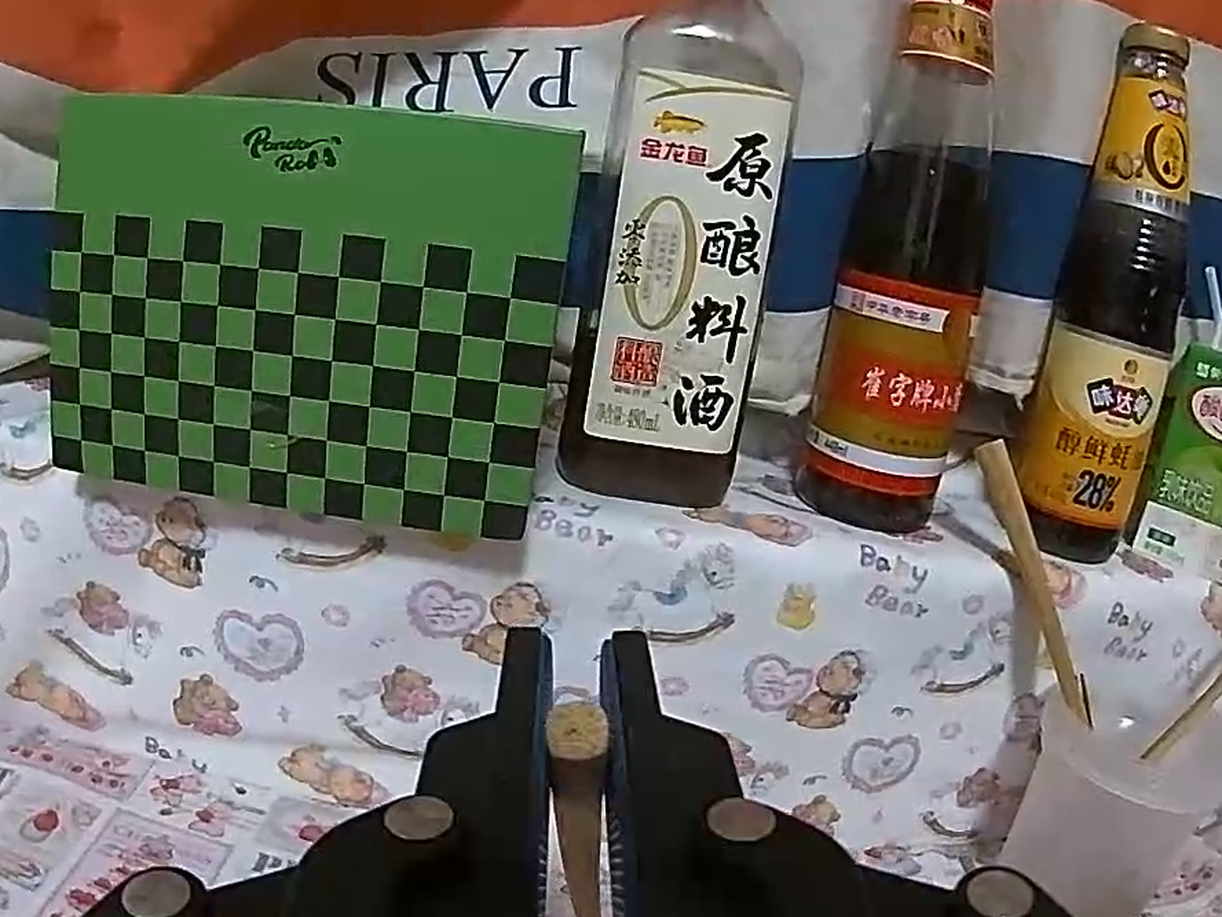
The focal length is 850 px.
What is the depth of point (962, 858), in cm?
33.2
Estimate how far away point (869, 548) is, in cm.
30.7
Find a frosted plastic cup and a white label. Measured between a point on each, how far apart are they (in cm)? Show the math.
Frosted plastic cup: pixel (1100, 829), depth ≈ 25.3 cm
White label: pixel (702, 164), depth ≈ 28.9 cm
Difference in the image plane ≈ 29.5 cm
Depth difference = 28.9 - 25.3 = 3.6 cm
Distance = √(difference in the image plane² + depth difference²) = √(29.5² + 3.6²) = 29.7 cm
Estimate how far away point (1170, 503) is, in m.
0.34
